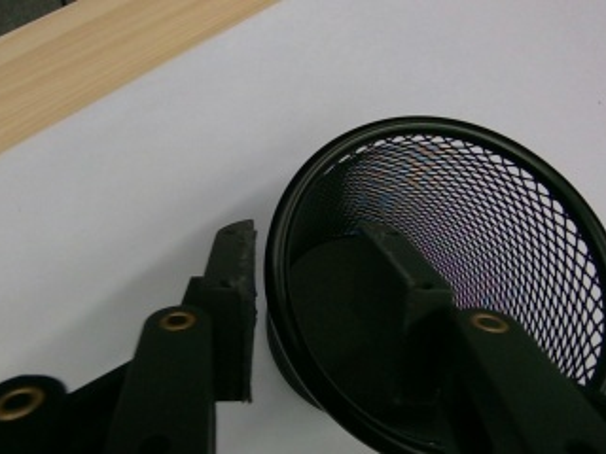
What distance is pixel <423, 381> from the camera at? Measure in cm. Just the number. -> 8.1
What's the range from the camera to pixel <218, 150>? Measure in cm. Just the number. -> 22.2
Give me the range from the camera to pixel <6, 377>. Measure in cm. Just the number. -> 17.0
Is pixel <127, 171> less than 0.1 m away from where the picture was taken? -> Nope
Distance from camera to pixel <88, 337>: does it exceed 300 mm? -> Nope
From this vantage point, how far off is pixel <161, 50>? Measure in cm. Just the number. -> 25.3
